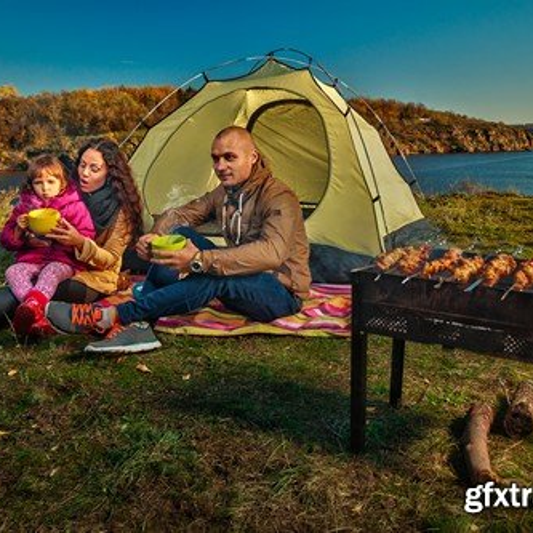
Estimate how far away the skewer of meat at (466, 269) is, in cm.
260.6
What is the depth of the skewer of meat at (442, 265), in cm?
275.4
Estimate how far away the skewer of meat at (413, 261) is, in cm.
281.6
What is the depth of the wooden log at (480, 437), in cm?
274.2
